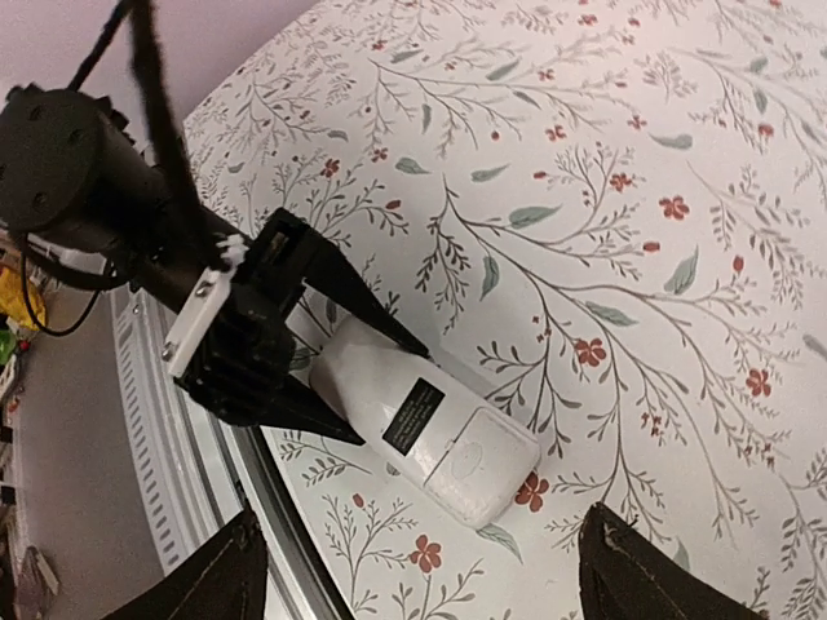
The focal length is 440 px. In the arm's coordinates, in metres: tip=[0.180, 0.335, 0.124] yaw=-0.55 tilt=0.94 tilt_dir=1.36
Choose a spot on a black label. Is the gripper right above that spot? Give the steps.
Black label: at (415, 413)
Where the gripper would land: (525, 508)
Gap right in the picture: about -0.047 m
Gap up in the picture: about 0.050 m
Picture right, in the arm's axes = (cos(yaw), sin(yaw)) = (cos(-0.55), sin(-0.55)) = (0.853, -0.523)
Picture up, in the arm's axes = (-sin(yaw), cos(yaw)) = (0.523, 0.853)
Move = gap right * picture right + gap up * picture up = -0.047 * (0.853, -0.523) + 0.050 * (0.523, 0.853) = (-0.014, 0.067) m
Target = tip + move = (0.180, 0.335) + (-0.014, 0.067) = (0.166, 0.402) m
Length of the move = sqrt((-0.014)^2 + 0.067^2) = 0.068 m
Lined up (within 0.02 m)? 0.068 >= 0.02, so no
